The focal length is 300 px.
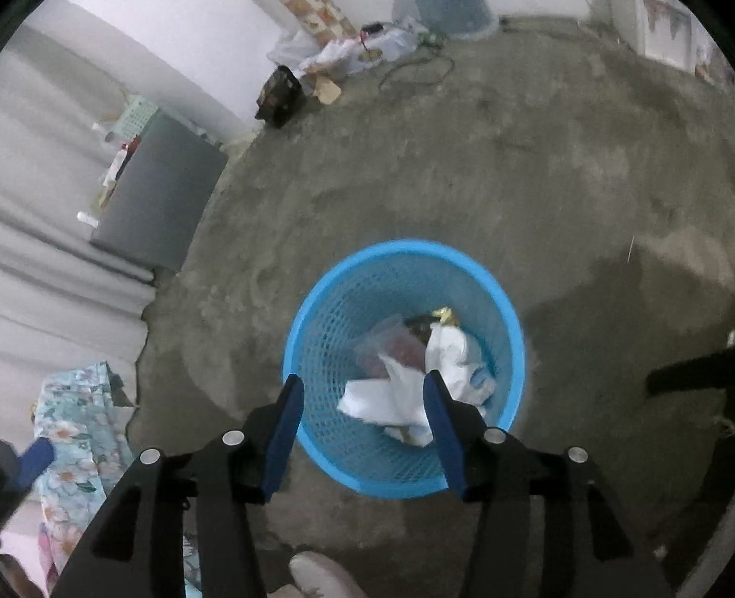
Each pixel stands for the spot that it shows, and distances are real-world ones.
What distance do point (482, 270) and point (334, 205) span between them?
19.29 inches

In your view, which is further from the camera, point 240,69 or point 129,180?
point 240,69

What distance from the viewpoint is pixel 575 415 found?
32.2 centimetres

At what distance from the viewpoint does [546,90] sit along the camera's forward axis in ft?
1.57

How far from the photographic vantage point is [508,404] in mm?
194

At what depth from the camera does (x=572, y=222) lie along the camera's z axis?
396 mm

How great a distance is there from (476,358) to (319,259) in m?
0.40

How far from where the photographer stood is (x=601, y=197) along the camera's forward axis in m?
0.38

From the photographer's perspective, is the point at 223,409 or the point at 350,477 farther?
the point at 223,409

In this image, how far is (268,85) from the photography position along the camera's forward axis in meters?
0.84

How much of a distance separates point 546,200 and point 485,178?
12.4cm

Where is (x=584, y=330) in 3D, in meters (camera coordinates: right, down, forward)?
(0.319, 0.044, 0.348)

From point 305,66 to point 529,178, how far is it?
0.91 meters

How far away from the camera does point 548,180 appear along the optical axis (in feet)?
1.42

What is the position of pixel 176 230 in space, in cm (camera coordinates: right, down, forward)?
(-73.2, -27.2, 94.8)

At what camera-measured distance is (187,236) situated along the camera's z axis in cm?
99.1

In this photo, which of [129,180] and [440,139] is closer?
[440,139]

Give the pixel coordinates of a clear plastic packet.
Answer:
(389, 349)
